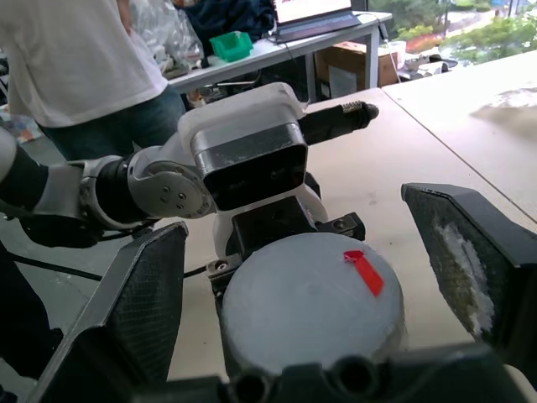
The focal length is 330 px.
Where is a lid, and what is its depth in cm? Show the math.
Location: (305, 298)
Edges: (222, 311), (401, 291)
Size in pixels = √((401 - 222)² + (311 - 291)²) = 180 px
Physical size ≈ 4.8 cm
Distance = focal length · physical size / size in pixels = 330 · 4.8 / 180 = 8.8 cm
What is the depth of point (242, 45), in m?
1.269
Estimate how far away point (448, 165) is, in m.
0.383
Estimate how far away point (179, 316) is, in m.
0.085
